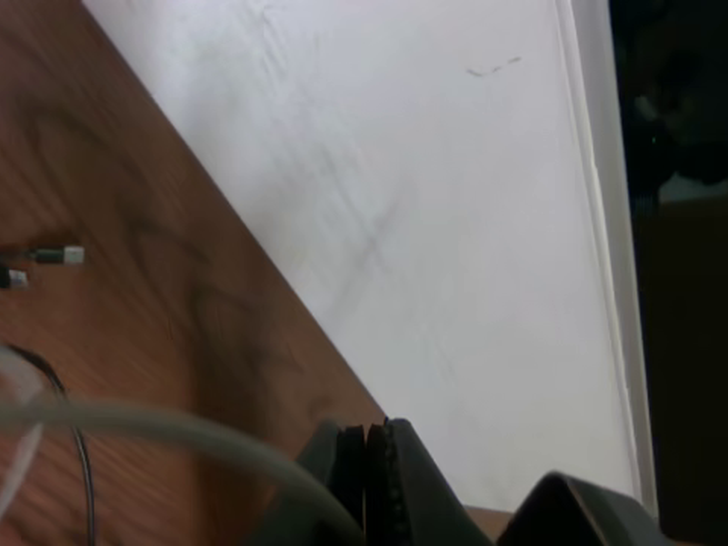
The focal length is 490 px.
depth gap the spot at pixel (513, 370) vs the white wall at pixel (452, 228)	14.4 centimeters.
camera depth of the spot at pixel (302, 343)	63.4 centimeters.
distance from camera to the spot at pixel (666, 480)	84.1 centimeters.
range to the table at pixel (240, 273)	54.6 centimeters.
